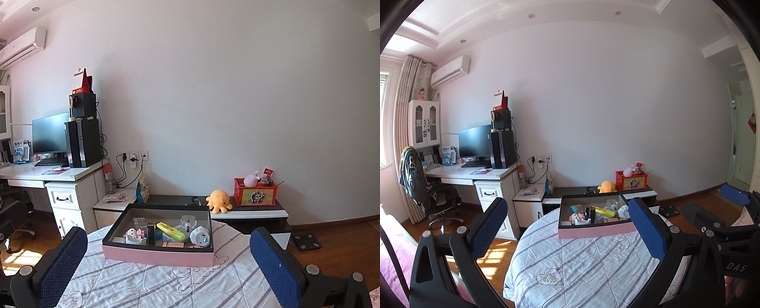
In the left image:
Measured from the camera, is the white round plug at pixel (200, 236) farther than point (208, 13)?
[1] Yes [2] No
2
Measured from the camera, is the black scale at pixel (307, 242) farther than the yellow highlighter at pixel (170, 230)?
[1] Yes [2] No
1
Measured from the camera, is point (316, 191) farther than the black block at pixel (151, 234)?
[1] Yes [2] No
1
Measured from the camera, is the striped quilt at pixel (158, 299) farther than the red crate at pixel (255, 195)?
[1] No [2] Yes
1
